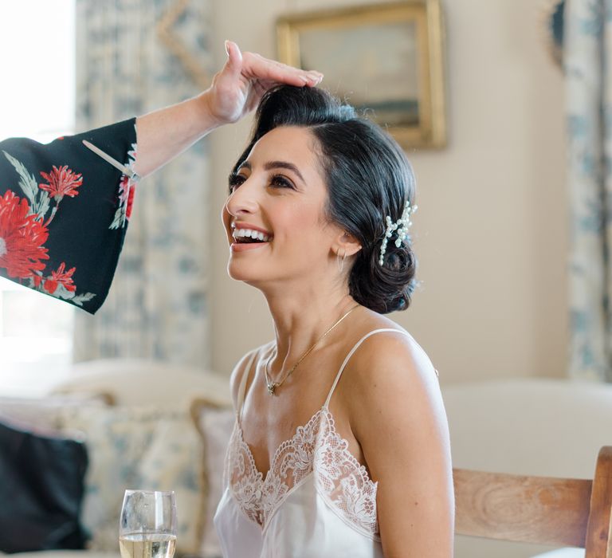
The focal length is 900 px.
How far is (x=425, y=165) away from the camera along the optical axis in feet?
11.0

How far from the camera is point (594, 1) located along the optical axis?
292 centimetres

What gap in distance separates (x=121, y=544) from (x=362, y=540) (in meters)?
0.42

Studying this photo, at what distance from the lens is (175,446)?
3094 millimetres

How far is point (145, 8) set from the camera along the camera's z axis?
382cm

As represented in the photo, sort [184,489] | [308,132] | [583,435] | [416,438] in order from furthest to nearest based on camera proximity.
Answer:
[184,489]
[583,435]
[308,132]
[416,438]

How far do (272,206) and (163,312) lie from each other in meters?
2.30

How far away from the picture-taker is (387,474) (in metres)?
1.38

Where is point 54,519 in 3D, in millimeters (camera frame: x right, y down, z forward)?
(-832, 795, 2980)

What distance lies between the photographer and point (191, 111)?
1.71m

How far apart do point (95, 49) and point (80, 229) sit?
2424 mm

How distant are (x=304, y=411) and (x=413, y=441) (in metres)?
0.25

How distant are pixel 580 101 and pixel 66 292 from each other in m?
1.93

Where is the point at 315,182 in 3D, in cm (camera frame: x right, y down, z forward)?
(2, -17, 160)

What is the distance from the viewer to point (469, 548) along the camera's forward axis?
8.36 ft

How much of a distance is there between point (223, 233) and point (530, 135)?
1.34 metres

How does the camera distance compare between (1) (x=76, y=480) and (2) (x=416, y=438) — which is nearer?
(2) (x=416, y=438)

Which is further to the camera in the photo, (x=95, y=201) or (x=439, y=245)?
(x=439, y=245)

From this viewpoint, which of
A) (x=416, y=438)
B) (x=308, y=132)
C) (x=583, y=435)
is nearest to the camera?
(x=416, y=438)

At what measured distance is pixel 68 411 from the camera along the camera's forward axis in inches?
127

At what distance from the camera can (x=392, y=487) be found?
137 centimetres

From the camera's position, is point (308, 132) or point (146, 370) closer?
point (308, 132)

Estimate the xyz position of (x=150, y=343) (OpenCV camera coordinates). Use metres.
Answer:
(-0.65, 0.27, 3.78)
